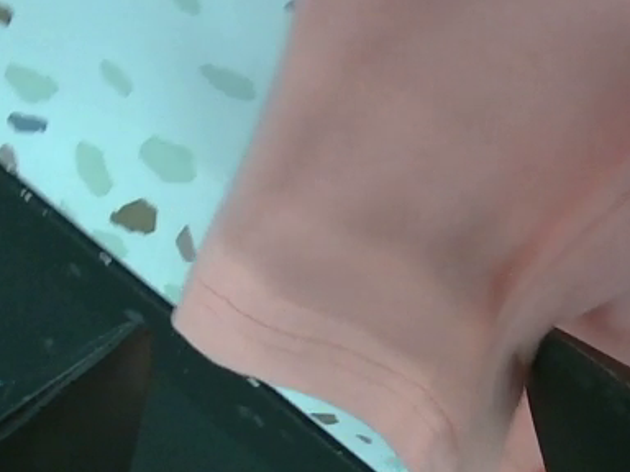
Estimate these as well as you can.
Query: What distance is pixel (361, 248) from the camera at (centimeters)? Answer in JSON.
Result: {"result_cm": 17.5}
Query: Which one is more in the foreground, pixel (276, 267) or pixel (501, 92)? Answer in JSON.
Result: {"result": "pixel (501, 92)"}
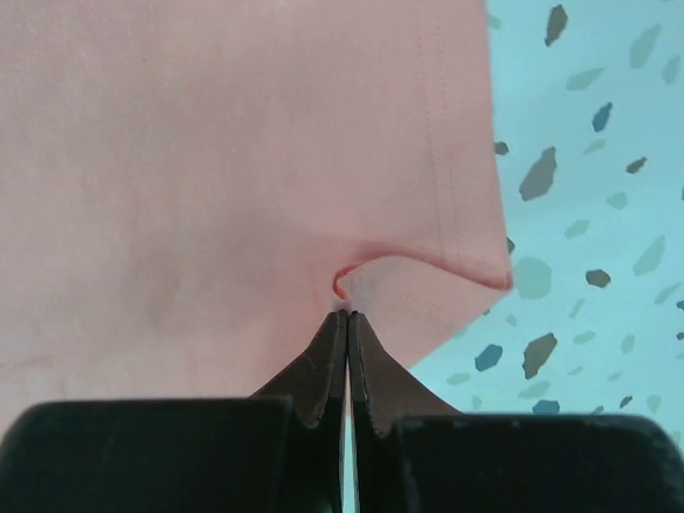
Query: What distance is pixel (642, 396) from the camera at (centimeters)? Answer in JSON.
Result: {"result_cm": 23.9}
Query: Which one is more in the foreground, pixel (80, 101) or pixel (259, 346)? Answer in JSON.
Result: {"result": "pixel (80, 101)"}
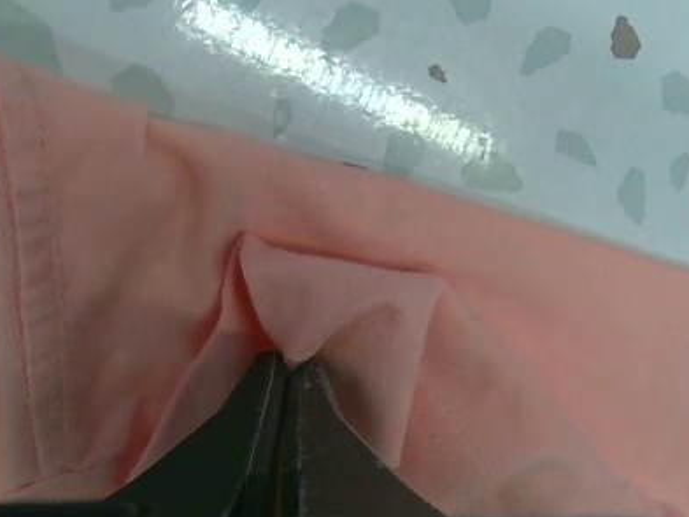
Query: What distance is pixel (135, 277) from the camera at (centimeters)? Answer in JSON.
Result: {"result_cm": 13.7}
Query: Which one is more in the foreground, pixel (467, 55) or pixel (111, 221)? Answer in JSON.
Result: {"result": "pixel (111, 221)"}
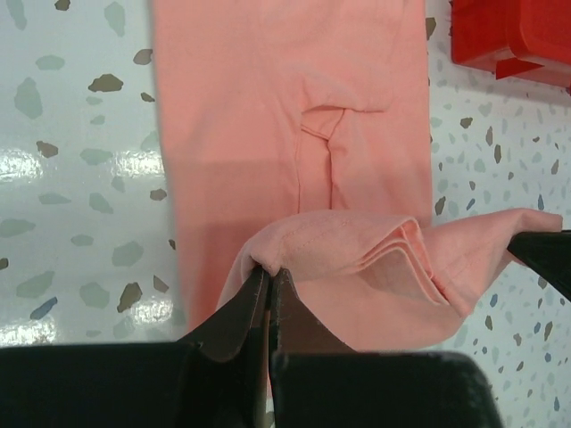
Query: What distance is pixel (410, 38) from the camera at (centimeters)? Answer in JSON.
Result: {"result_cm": 31.2}
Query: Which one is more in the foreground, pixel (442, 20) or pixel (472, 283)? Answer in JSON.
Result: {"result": "pixel (472, 283)"}
